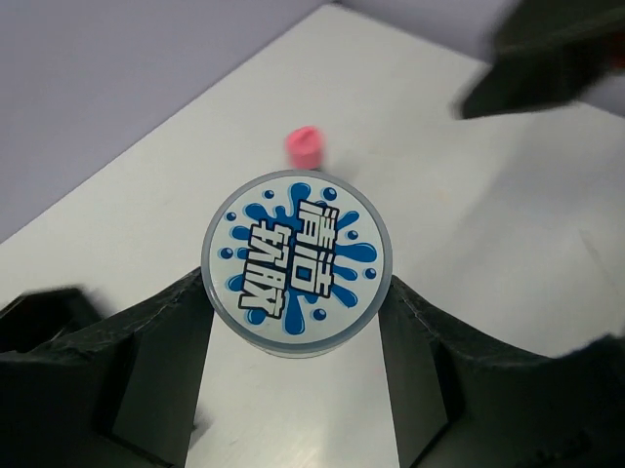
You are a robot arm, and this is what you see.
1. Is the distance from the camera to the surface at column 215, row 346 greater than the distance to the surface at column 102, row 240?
No.
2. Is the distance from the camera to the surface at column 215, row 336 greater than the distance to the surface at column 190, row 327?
Yes.
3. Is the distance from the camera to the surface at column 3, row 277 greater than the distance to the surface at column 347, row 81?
No.
